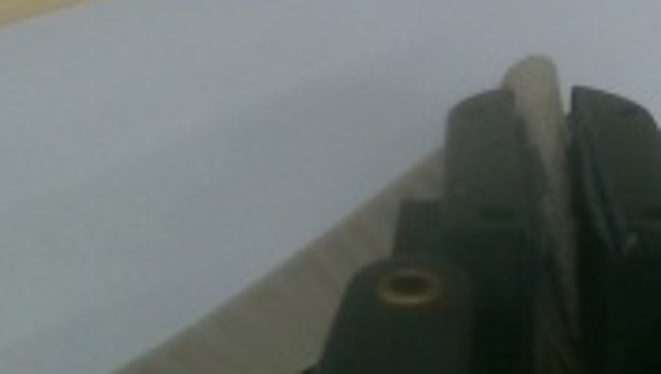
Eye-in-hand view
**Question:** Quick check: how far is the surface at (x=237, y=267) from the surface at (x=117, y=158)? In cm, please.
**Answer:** Approximately 2.9 centimetres.

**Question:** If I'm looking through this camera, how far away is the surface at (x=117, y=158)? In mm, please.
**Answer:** Approximately 148 millimetres.

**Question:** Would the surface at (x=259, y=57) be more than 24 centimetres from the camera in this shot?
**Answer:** No.

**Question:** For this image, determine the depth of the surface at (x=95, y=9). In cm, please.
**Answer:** Approximately 16.1 centimetres.

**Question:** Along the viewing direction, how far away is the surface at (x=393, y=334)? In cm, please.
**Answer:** Approximately 6.7 centimetres.

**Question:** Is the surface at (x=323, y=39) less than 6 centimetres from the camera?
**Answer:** No.

